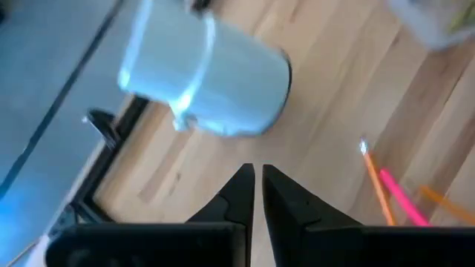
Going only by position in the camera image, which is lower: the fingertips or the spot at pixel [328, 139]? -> In the camera image, the fingertips appear lower than the spot at pixel [328, 139].
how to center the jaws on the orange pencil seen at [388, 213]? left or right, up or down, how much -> Centering the claw on the orange pencil seen at [388, 213] means moving it 0.16 meters to the right and 0.12 meters down.
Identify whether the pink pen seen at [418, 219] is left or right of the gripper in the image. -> Relative to the end effector, the pink pen seen at [418, 219] falls on the right.
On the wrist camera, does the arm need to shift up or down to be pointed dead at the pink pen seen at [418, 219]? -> Pointing the TCP at the pink pen seen at [418, 219] means moving it in the image down.
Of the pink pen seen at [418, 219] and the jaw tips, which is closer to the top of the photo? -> The jaw tips are closer to the top edge than the pink pen seen at [418, 219].
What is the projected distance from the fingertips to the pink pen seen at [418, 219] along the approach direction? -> Counting only the direction the gripper points, the pink pen seen at [418, 219] is ahead of the jaw tips by 0.12 meters.
